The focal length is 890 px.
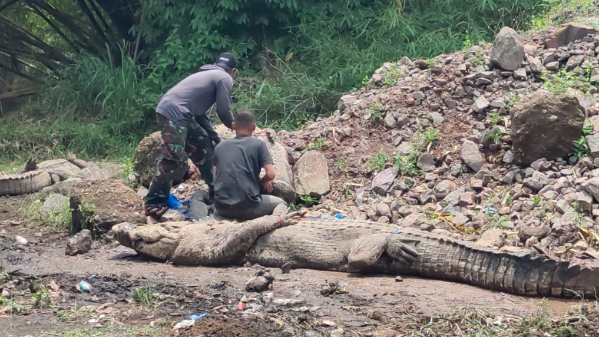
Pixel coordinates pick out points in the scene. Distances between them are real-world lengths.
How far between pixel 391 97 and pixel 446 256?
4094mm

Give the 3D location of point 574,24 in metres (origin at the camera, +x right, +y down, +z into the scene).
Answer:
(3.22, -1.69, 10.43)

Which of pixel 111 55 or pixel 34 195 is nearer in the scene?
pixel 34 195

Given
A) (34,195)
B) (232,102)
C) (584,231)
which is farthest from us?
(232,102)

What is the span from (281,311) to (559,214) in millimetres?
3403

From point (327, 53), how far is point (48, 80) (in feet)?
19.2

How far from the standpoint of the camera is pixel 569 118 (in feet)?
27.6

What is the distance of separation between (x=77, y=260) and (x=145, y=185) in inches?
98.7

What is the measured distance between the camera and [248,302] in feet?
18.9

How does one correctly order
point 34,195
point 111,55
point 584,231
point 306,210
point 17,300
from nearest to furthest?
point 17,300 < point 584,231 < point 306,210 < point 34,195 < point 111,55

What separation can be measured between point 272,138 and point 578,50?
3.62m

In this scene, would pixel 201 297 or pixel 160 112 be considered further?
pixel 160 112

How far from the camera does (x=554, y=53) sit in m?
10.1

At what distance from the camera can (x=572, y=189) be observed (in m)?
8.02

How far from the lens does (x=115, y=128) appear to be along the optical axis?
14708 mm

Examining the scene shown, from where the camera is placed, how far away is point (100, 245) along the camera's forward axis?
810 cm

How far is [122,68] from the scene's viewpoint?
15.6 meters

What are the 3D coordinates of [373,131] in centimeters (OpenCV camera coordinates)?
(84, -42, 1008)

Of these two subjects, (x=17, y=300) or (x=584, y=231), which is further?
(x=584, y=231)

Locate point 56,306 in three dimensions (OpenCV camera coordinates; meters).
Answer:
(-1.60, 0.91, 5.84)

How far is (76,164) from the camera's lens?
12331 millimetres

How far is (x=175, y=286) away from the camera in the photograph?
247 inches

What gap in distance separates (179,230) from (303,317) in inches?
102
